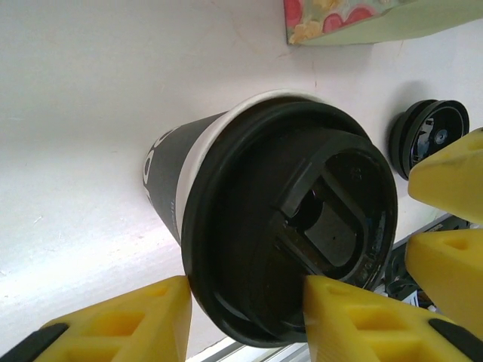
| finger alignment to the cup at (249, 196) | right: 1 mm / up: 32 mm |
